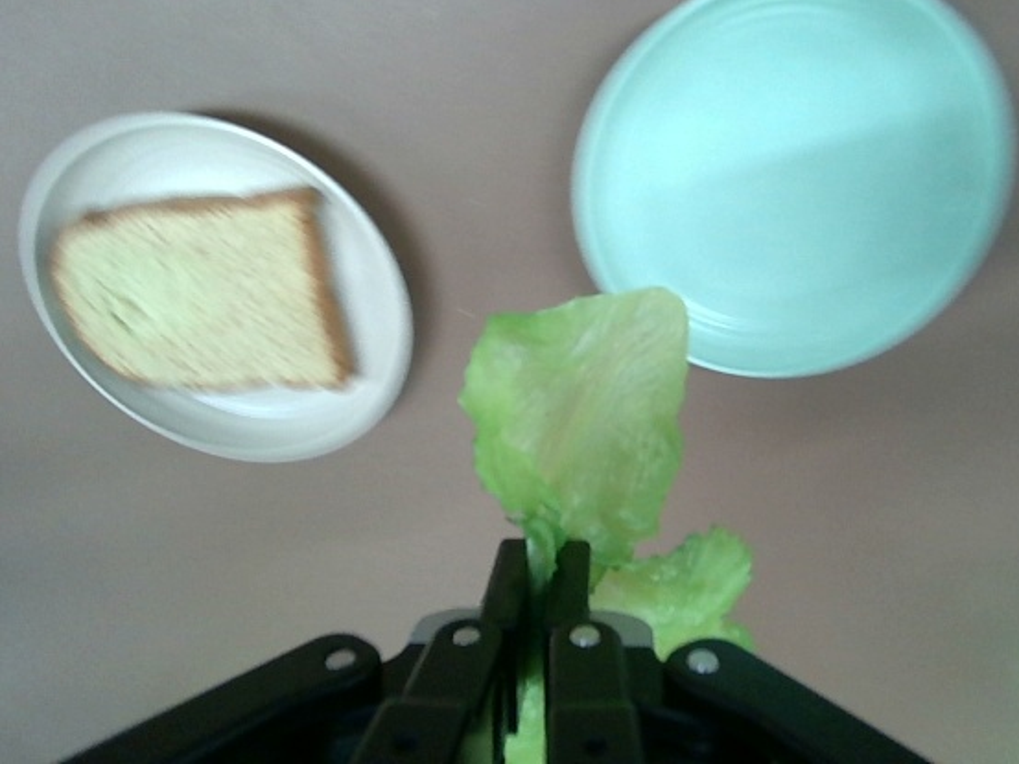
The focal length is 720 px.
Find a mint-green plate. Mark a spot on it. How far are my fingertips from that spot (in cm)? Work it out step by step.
Where the fingertips would meet: pixel (547, 584), depth ≈ 16.4 cm
Mint-green plate: pixel (796, 148), depth ≈ 34.7 cm
Ahead = object depth - fingertip depth = 34.7 - 16.4 = 18.3 cm
Right of the fingertips ≈ 11.0 cm
Down from the fingertips ≈ -14.6 cm
Straight-line distance = √(ahead² + right² + down²) = √(18.3² + 11.0² + (-14.6)²) = 25.9 cm
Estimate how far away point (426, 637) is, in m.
0.122
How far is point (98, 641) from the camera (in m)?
0.545
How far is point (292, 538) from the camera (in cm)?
48.8
